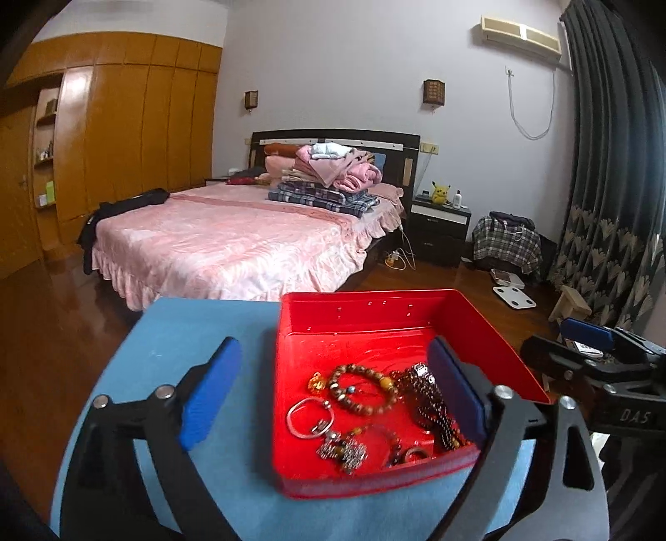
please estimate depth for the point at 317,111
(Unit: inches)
89.0 in, roughly.
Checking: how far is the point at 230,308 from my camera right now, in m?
The depth is 0.380 m.
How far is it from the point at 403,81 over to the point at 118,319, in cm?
I'd say 285.8 cm.
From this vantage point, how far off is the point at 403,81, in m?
Maybe 1.808 m.
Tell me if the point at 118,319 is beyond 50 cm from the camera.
Yes.
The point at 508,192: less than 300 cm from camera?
Yes.
